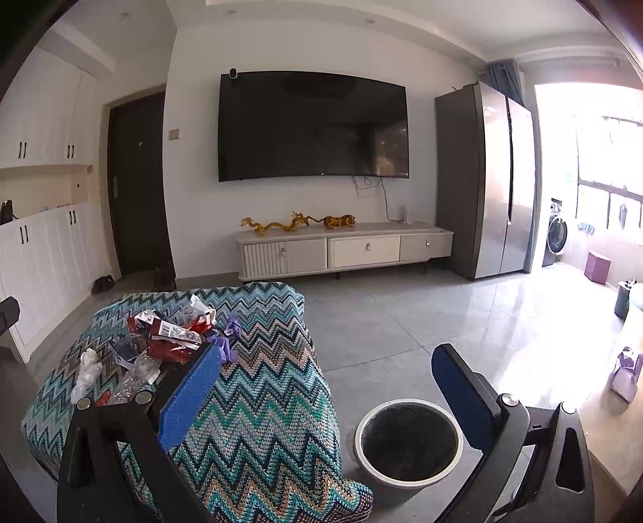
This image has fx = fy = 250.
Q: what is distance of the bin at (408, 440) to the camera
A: Around 0.55 metres
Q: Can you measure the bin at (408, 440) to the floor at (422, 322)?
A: Around 0.91 metres
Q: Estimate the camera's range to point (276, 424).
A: Around 0.28 metres
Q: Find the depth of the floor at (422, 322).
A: Around 1.37 metres
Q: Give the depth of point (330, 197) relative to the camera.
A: Around 1.93 metres
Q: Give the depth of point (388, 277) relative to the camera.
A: Around 2.03 metres
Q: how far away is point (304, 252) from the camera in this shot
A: Around 1.74 metres
